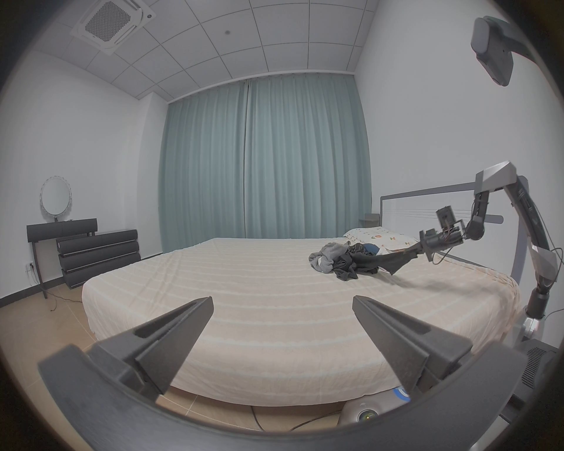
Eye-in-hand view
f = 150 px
point 315,176 distance to camera:
1.86 m.
range to point 198,238:
2.11 m.
viewer distance to point 282,213:
1.94 m.
viewer distance to point 243,89:
1.86 m.
measured depth of point 316,104:
1.78 m.
